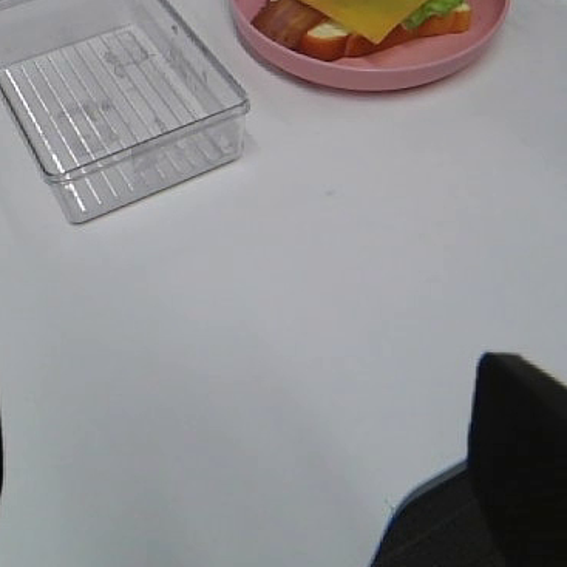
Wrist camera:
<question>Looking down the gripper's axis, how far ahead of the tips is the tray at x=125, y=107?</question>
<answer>approx. 429 mm</answer>
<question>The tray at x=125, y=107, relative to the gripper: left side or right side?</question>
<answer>left</answer>
